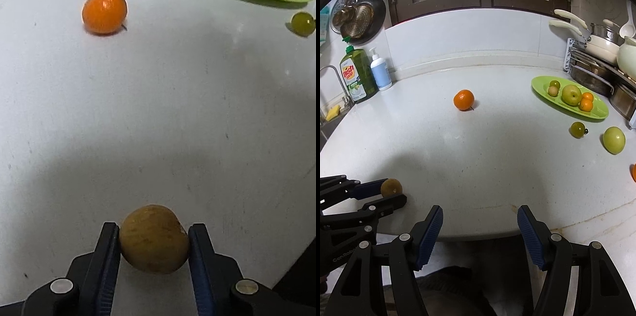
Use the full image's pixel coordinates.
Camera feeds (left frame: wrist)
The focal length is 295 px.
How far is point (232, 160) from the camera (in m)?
0.17
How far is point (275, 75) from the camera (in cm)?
23.0
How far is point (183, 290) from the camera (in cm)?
12.7
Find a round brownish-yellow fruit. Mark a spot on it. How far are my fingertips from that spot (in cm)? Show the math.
Where the fingertips would meet: at (153, 233), depth ≈ 13.1 cm
Round brownish-yellow fruit: at (153, 239), depth ≈ 10.3 cm
Ahead = object depth - fingertip depth = 10.3 - 13.1 = -2.8 cm
Right of the fingertips ≈ 0.0 cm
Down from the fingertips ≈ -0.5 cm
Total distance = √(ahead² + right² + down²) = √((-2.8)² + 0.0² + (-0.5)²) = 2.8 cm
